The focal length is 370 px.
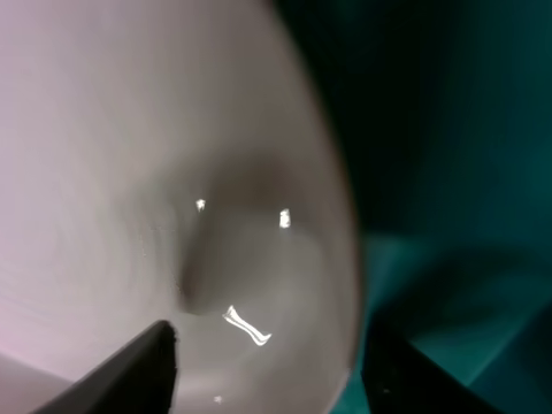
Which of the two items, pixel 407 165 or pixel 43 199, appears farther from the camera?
pixel 43 199

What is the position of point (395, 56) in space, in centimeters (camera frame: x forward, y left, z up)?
(6.3, -2.0, 2.5)

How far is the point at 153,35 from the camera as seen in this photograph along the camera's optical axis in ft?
0.226

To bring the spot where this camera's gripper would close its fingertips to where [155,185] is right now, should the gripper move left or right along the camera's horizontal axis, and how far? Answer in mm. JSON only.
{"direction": "left", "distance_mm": 26}

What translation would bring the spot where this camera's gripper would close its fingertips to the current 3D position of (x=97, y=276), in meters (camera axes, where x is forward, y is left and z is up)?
(0.010, 0.049, 0.015)

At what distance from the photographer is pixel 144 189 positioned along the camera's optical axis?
8.7cm

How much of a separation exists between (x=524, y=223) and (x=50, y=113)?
0.102 meters

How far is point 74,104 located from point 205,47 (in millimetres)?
34

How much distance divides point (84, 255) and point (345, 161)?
76 millimetres

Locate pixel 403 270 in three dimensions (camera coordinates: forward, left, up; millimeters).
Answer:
(83, -28, -14)

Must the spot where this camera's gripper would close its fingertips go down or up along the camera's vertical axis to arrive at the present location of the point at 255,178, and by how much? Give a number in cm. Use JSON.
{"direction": "up", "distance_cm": 4.0}

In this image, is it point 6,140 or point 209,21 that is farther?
point 6,140

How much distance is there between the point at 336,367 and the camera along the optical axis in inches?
3.74

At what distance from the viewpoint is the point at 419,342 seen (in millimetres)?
93

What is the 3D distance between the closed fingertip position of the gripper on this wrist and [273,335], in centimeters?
0.2

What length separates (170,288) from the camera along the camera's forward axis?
0.096 m

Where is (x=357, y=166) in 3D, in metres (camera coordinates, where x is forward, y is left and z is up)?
(0.074, -0.016, 0.008)

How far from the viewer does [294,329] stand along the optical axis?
3.64 inches

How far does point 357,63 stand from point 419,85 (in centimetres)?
1.1

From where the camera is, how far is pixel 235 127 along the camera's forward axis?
75mm

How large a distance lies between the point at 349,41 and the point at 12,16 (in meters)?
0.066

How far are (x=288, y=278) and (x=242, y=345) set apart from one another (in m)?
0.029

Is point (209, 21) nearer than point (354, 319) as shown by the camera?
Yes

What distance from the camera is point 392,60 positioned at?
0.063m

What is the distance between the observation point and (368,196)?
0.077 meters
